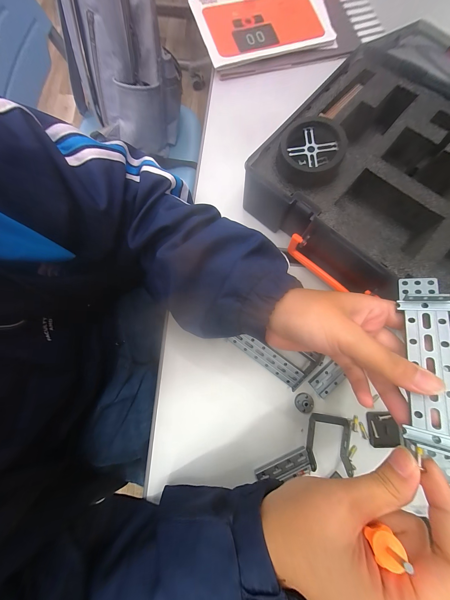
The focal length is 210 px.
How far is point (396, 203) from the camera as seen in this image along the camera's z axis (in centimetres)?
23.0

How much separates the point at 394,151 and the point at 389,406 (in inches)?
11.72

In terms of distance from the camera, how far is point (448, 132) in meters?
0.229

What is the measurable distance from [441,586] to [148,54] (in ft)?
2.480

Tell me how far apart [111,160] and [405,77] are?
0.357 metres

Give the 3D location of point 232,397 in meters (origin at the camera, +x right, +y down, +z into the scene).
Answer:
(0.010, 0.120, 0.252)

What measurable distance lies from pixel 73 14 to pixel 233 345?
28.26 inches

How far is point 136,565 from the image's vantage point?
168mm

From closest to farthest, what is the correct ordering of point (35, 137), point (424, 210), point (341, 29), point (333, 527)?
point (333, 527), point (35, 137), point (424, 210), point (341, 29)

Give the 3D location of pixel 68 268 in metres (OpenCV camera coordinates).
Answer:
(-0.162, -0.033, 0.213)

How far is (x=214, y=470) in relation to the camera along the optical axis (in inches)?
9.16

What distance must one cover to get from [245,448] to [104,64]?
75.1 centimetres

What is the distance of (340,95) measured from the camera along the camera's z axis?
0.834 ft

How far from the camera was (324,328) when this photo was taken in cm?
14.7

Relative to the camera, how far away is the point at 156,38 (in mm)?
393

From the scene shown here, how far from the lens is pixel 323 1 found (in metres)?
0.368

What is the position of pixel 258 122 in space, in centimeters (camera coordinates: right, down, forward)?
(7.1, -37.5, 43.3)

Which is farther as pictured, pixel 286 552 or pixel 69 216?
pixel 69 216

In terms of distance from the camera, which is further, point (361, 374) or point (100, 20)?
point (100, 20)

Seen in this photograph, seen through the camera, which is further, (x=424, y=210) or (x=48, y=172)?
(x=424, y=210)

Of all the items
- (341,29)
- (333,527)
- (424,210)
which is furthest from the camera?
(341,29)

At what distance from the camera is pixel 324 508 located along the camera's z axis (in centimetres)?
12.4

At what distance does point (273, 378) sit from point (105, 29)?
68.9 centimetres
